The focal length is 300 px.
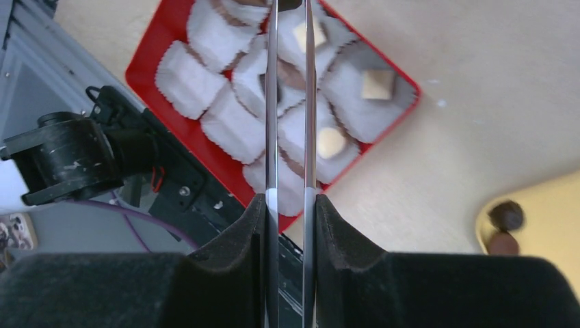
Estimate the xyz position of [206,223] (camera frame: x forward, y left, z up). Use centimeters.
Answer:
(40.4, 12.1, -7.4)

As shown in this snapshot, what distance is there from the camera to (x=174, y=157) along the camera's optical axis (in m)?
0.39

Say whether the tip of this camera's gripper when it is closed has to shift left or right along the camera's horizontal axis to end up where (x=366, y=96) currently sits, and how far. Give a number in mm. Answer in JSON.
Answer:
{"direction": "right", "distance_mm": 70}

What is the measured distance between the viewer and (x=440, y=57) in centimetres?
27.4

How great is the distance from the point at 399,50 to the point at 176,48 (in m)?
0.25

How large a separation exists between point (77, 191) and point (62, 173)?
0.02 metres

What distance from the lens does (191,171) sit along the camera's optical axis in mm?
389

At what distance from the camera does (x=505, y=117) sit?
26.8 centimetres

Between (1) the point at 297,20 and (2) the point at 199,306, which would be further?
(1) the point at 297,20

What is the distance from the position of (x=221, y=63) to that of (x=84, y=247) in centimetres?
42.0

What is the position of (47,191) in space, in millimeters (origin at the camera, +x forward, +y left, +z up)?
(273, 231, -21)

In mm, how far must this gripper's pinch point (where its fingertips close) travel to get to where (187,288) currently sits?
109

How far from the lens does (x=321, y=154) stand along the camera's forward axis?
31.7 centimetres

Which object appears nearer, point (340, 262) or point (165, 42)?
point (340, 262)

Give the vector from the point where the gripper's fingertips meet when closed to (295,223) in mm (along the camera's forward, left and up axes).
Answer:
(217, -2, -52)

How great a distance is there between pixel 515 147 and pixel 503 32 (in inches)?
4.02

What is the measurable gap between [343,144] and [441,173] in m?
0.10

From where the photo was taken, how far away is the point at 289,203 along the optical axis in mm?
341

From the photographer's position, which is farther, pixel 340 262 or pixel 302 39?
pixel 302 39

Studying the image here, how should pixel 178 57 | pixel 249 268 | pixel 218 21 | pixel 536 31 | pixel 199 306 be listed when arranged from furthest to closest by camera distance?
pixel 178 57 > pixel 218 21 > pixel 536 31 > pixel 249 268 > pixel 199 306

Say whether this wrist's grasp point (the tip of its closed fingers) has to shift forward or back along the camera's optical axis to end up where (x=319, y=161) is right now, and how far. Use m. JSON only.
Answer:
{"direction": "forward", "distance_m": 0.175}

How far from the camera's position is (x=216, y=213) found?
40.0 cm

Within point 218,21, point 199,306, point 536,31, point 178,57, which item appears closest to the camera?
point 199,306

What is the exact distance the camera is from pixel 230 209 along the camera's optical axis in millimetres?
391

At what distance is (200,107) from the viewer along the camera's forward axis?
0.35m

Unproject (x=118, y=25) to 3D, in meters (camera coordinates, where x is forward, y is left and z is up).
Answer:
(0.386, 0.232, 0.188)

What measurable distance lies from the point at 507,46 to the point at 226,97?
11.06 inches
